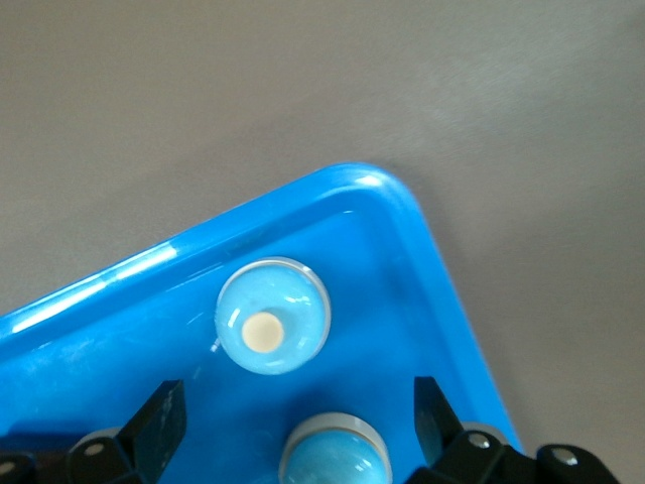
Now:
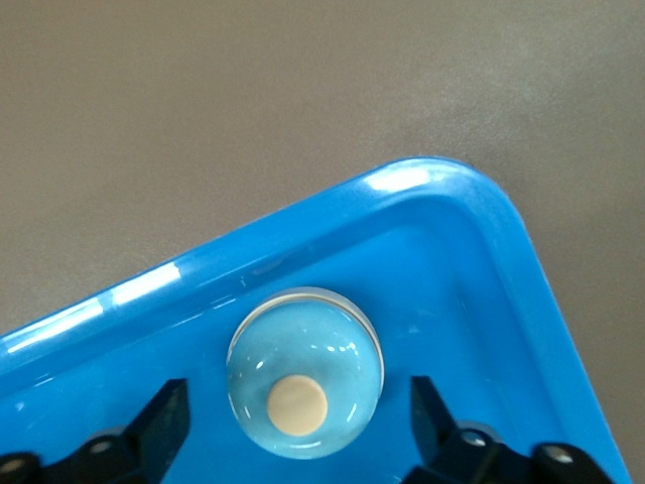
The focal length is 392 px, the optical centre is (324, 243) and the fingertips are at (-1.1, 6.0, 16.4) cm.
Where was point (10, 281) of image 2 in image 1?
[56, 255]
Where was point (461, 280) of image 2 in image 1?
[386, 257]
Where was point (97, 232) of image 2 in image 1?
[120, 217]
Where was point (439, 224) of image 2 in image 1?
[371, 211]
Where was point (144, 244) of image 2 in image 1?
[155, 226]
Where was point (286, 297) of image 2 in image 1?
[258, 263]
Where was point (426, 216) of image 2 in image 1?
[361, 204]
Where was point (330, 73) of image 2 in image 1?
[291, 98]
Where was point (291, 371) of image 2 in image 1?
[259, 310]
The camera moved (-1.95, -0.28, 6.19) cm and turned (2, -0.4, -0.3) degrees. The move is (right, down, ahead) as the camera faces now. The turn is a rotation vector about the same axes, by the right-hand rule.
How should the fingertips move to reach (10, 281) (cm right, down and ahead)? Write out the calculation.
Match in image 1: (56, 255)
Lens distortion: small
Corrected for the turn = (56, 255) rotated by (-2, 0.4, 0.3) degrees = (59, 267)
Parallax in x = 59 - 10 = 49 px
Pixels from centre = 59 - 324 = -265 px
Depth = (focal length * move right - pixels from centre * move ahead) / parallax = (392 * (-1.95) - (-265) * 6.19) / 49 = (-764.4 - (-1640.35)) / 49 = 875.95 / 49 = 17.9 cm
Right of the camera ≈ -14.6 cm
Down from the camera ≈ 1.8 cm
From the fingertips = (right, down, depth) - fingertips = (-14.6, 1.8, 17.9) - (-1.1, 6.0, 16.4) = (-13.5, -4.2, 1.5) cm
Between the fingers? no
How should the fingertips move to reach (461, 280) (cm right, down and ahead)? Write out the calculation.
Match in image 1: (386, 257)
Lens distortion: small
Corrected for the turn = (386, 257) rotated by (-2, 0.4, 0.3) degrees = (389, 271)
Parallax in x = 389 - 461 = -72 px
Pixels from centre = 389 - 324 = 65 px
Depth = (focal length * move right - pixels from centre * move ahead) / parallax = (392 * (-1.95) - 65 * 6.19) / (-72) = (-764.4 - 402.35) / (-72) = -1166.75 / (-72) = 16.2 cm
Right of the camera = (x - centre x) * depth / focal length = (461 - 324) * 16.2 / 392 = 5.7 cm
Down from the camera = (y - centre y) * depth / focal length = (280 - 243) * 16.2 / 392 = 1.5 cm
From the fingertips = (right, down, depth) - fingertips = (5.7, 1.5, 16.2) - (-1.1, 6.0, 16.4) = (6.8, -4.5, -0.2) cm
Between the fingers? no
